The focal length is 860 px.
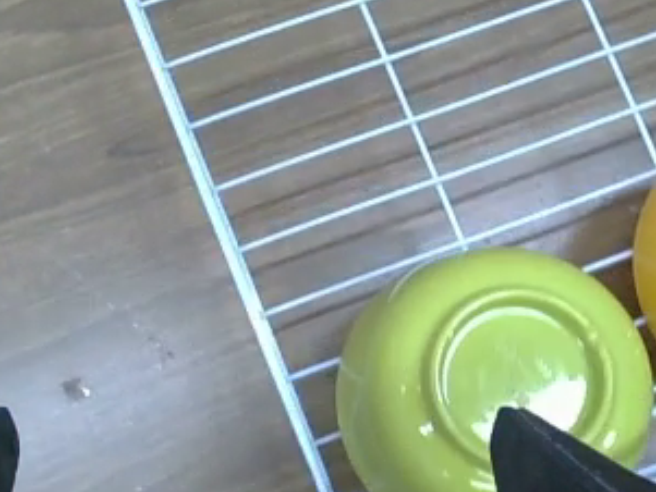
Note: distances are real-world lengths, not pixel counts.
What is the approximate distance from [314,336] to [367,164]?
79 millimetres

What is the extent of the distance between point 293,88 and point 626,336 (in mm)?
183

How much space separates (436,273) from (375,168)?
4.04 inches

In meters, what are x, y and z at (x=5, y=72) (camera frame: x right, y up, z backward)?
(-0.143, 0.076, -0.378)

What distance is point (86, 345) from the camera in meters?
0.36

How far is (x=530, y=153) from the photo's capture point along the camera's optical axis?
38.8cm

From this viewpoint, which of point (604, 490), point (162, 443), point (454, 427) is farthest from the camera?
point (162, 443)

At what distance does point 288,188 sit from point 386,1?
97mm

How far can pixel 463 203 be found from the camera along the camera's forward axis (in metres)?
0.38

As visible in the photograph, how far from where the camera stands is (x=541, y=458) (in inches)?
4.79

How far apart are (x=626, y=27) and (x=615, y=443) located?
0.21 metres

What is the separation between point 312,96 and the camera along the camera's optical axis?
1.266 ft

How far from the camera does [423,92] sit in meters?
0.39

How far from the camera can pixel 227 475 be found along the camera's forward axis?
35.2cm

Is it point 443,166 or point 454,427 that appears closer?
point 454,427

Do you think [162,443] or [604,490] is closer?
[604,490]

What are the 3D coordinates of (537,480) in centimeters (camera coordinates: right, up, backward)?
(3.1, -3.4, -12.4)

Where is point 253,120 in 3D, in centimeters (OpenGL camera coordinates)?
(-3.3, 5.5, -38.2)

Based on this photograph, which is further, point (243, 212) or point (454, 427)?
point (243, 212)

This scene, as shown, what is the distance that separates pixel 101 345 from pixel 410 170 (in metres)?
0.15

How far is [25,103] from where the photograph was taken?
1.233 feet

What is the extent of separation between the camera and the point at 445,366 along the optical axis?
0.27m

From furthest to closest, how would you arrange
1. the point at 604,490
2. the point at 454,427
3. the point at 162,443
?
1. the point at 162,443
2. the point at 454,427
3. the point at 604,490
